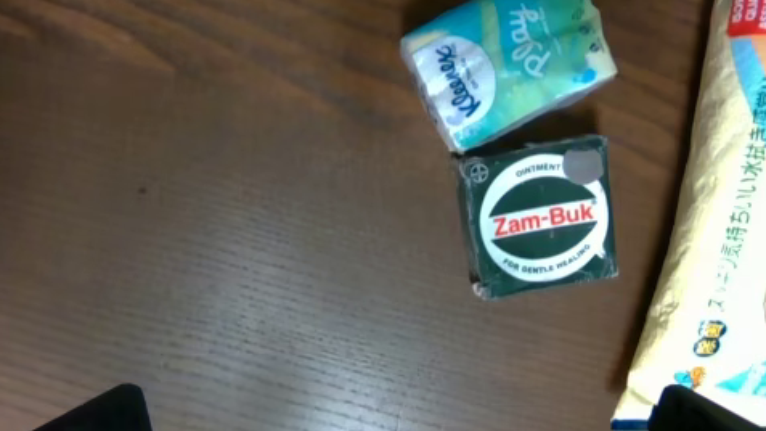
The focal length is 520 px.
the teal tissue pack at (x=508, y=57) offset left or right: right by 0.04 m
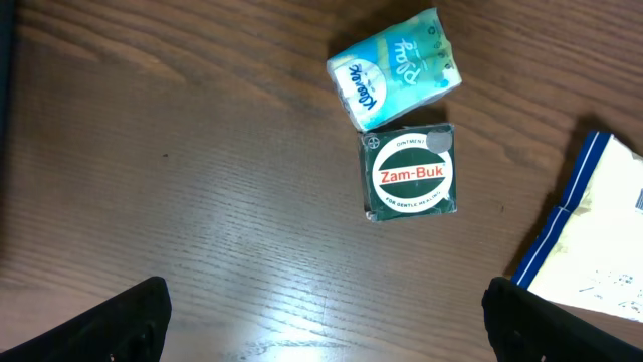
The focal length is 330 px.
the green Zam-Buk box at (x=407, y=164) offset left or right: right by 0.06 m
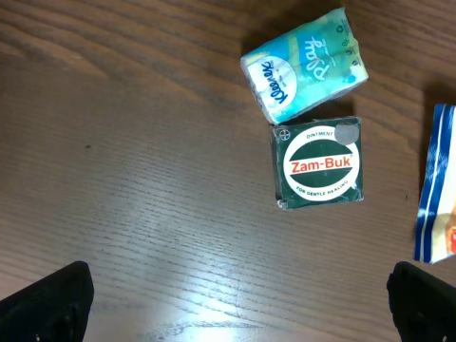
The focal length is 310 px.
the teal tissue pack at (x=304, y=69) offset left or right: right by 0.04 m
